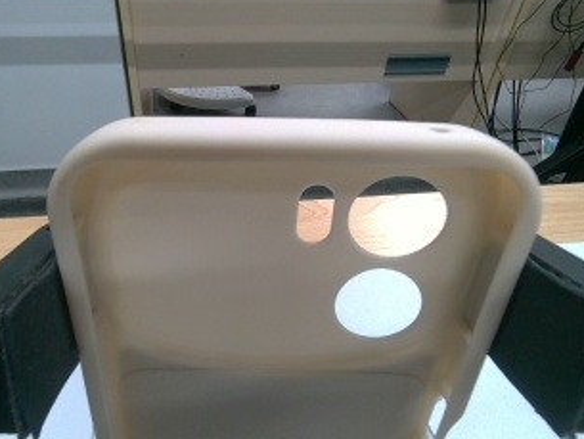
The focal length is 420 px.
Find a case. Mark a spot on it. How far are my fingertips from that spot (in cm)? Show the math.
Where the fingertips would meet: at (268, 236), depth ≈ 11.4 cm
Case: at (226, 351), depth ≈ 9.1 cm
Forward = object depth - fingertip depth = 9.1 - 11.4 = -2.3 cm
Right of the fingertips ≈ -1.1 cm
Down from the fingertips ≈ 2.4 cm
Straight-line distance = sqrt(forward^2 + right^2 + down^2) = sqrt((-2.3)^2 + (-1.1)^2 + 2.4^2) = 3.5 cm
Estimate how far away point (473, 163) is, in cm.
6.7
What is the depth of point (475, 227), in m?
0.078
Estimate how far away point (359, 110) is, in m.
1.937
